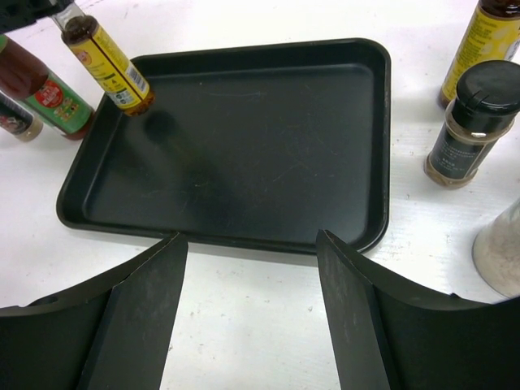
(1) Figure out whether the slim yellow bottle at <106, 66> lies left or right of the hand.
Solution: left
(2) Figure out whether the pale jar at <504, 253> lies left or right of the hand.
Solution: right
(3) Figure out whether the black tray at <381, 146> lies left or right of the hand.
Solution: right
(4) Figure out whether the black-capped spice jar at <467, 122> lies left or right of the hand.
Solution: right
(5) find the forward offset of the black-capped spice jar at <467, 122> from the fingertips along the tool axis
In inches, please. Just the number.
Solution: 3.5
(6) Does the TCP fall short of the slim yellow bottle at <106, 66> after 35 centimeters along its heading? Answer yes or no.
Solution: No.
